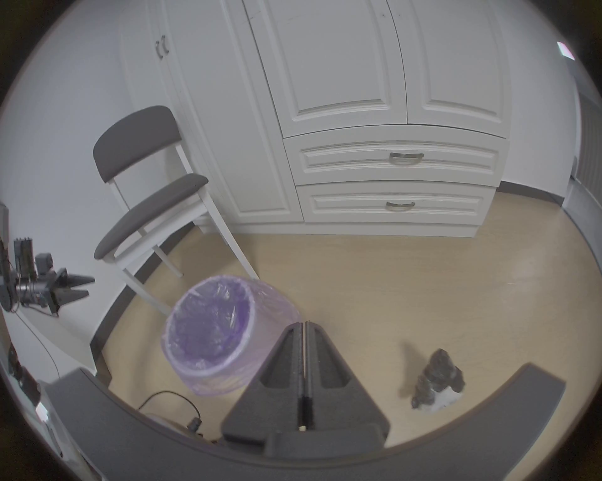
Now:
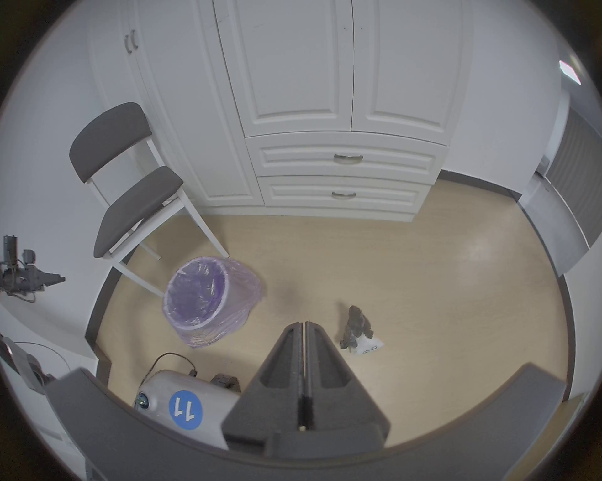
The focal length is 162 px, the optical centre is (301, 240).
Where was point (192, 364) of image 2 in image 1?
[197, 410]
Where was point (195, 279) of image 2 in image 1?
[212, 303]
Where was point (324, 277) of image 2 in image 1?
[383, 310]
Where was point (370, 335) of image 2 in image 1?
[459, 389]
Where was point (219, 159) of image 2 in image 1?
[253, 166]
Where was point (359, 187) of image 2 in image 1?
[418, 195]
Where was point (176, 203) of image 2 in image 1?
[198, 206]
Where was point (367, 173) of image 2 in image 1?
[427, 176]
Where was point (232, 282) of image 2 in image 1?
[261, 314]
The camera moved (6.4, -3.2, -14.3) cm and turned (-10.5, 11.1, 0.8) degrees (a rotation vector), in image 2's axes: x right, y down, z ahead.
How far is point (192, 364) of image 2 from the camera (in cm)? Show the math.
In image 1: (197, 410)
Lens distortion: too large to triangulate
Estimated depth ~ 46.0 cm
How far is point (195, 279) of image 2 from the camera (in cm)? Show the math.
In image 1: (212, 303)
Lens distortion: too large to triangulate
Estimated depth ~ 48.5 cm
